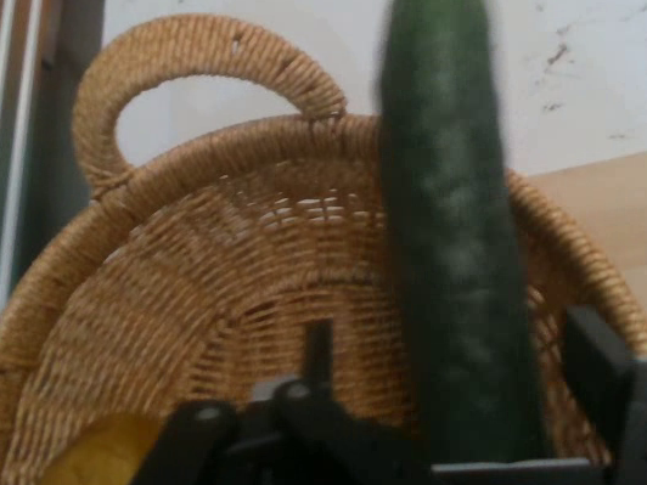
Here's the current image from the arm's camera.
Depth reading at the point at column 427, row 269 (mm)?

Looks like 234 millimetres.

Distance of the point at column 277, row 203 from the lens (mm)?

The depth is 311 millimetres.

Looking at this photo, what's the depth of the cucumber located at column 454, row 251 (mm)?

230 millimetres from the camera.

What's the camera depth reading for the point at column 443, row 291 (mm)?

Roughly 230 millimetres.

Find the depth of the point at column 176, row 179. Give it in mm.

Looks like 294 millimetres.

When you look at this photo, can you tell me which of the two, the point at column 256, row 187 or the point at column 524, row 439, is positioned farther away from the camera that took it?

Probably the point at column 256, row 187.

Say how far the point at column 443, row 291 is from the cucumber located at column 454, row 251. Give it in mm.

I get 13 millimetres.

